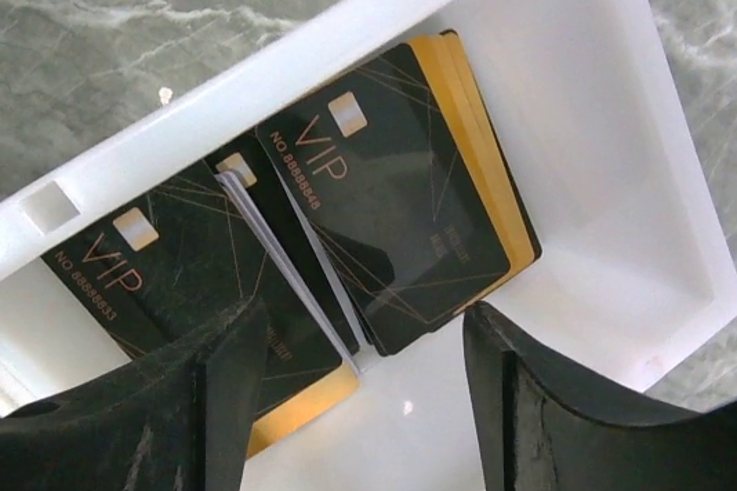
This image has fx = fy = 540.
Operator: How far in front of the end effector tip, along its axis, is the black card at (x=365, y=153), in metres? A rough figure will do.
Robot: 0.04
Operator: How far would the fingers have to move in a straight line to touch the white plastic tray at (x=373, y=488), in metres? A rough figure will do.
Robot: 0.08
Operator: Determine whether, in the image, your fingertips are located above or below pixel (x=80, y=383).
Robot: above
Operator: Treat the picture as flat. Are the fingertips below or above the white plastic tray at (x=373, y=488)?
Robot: above
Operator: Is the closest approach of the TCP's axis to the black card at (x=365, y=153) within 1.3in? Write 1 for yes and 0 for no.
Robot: 1
